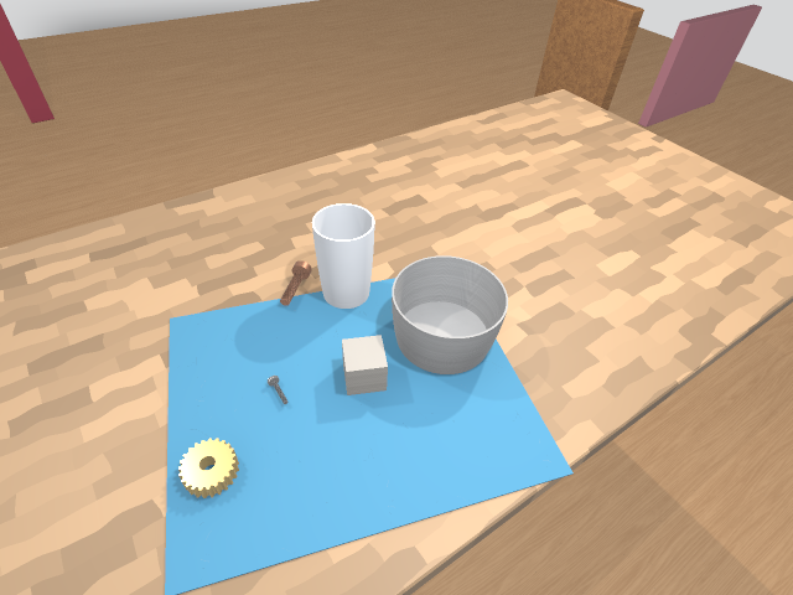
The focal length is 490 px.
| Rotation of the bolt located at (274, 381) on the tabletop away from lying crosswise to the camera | 57 degrees |
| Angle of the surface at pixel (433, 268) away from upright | 3 degrees |
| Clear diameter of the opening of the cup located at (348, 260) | 6.3 centimeters |
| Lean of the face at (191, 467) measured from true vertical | 90 degrees |
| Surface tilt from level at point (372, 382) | 90 degrees |
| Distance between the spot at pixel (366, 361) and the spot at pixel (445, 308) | 14.9 centimeters |
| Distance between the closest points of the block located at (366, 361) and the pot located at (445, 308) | 2.0 centimeters |
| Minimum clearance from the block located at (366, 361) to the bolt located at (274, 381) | 5.9 centimeters |
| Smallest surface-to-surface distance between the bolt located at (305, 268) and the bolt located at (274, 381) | 10.1 centimeters |
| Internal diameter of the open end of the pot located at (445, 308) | 11.8 centimeters |
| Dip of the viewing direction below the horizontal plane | 45 degrees |
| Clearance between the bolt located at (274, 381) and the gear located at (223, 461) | 6.3 centimeters |
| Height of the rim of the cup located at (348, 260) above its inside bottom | 10.6 centimeters |
